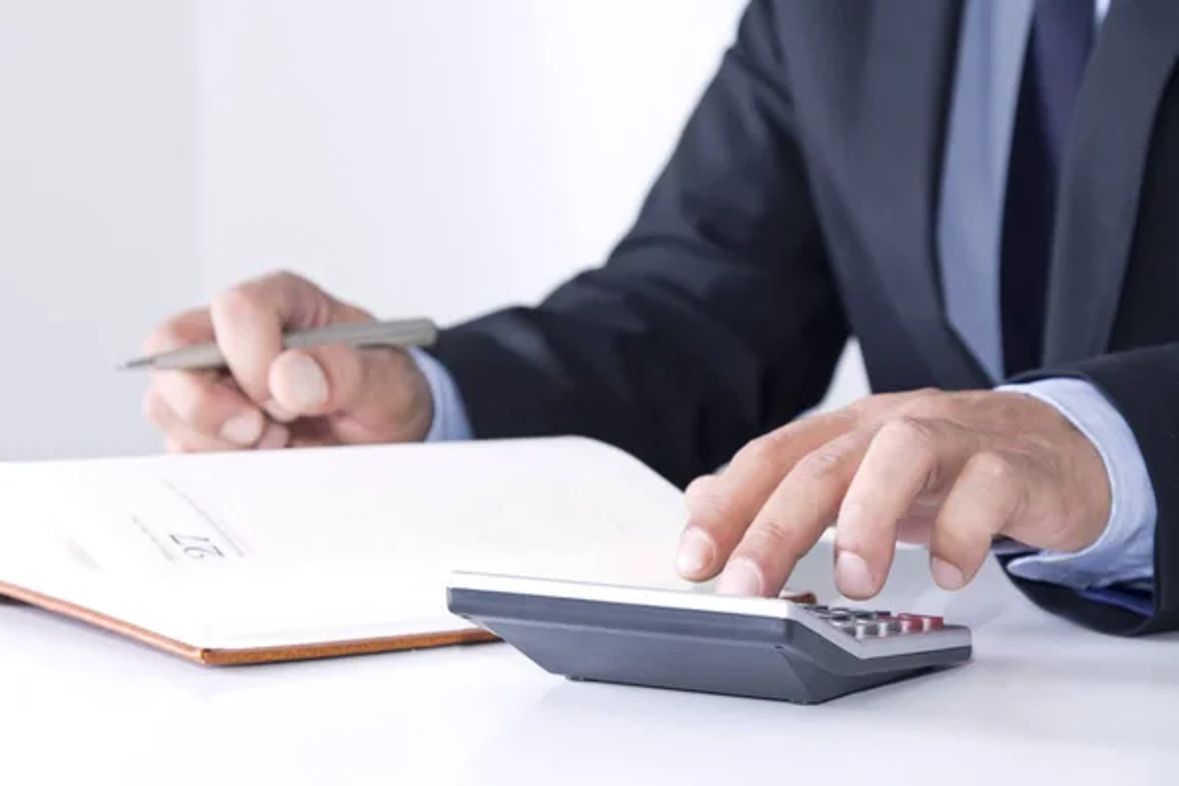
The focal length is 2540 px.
Give an estimate of the distance between the silver pen at pixel column 295, row 338 and the calculator at pixel column 706, row 639. Tell me briefly.
Answer: 436 mm
Distance from camera to the silver pen at pixel column 295, row 338 minus distance to the calculator at pixel column 706, row 639: what is it? Tell me briefly.
Answer: Around 394 mm deeper.
How much distance lies between the spot at column 221, row 545 and the spot at column 240, row 382, point to point? Tell me briefly.
Answer: About 266 mm.
Camera distance of the spot at column 649, row 413? Tell me briefly.
Answer: Somewhere near 1289 mm.
